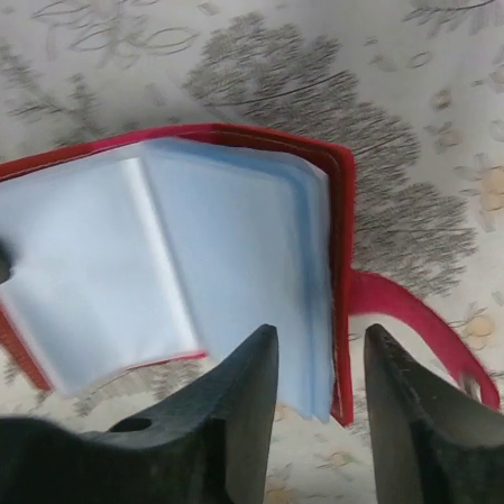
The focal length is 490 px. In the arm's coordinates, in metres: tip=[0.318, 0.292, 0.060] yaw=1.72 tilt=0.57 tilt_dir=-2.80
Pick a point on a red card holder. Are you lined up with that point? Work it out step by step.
Red card holder: at (365, 292)
Spot straight below the gripper: (322, 325)
Error right in the image ≈ 0.012 m
Error up in the image ≈ -0.003 m
Image right, in the arm's axes = (cos(yaw), sin(yaw)) = (cos(1.72), sin(1.72)) = (-0.149, 0.989)
Image up, in the arm's axes = (-sin(yaw), cos(yaw)) = (-0.989, -0.149)
Move = error right × image right + error up × image up = 0.012 × (-0.149, 0.989) + (-0.003) × (-0.989, -0.149) = (0.001, 0.012) m
New position = tip + move = (0.318, 0.292) + (0.001, 0.012) = (0.319, 0.304) m
Distance to move = √(0.001² + 0.012²) = 0.012 m
Lined up (within 0.02 m)? 0.012 < 0.02, so yes
